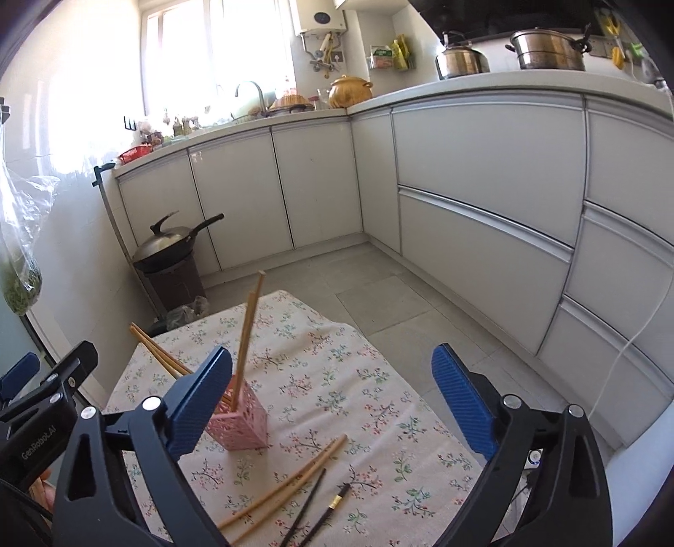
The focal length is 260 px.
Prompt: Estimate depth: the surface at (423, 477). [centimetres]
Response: Roughly 24.4 centimetres from the viewpoint.

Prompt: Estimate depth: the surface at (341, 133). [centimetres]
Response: Roughly 118.2 centimetres from the viewpoint.

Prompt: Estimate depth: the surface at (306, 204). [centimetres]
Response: Roughly 130.5 centimetres from the viewpoint.

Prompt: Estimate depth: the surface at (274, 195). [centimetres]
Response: Roughly 122.5 centimetres from the viewpoint.

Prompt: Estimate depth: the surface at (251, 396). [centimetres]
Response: Roughly 32.9 centimetres from the viewpoint.

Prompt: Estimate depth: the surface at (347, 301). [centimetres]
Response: Roughly 107.4 centimetres from the viewpoint.

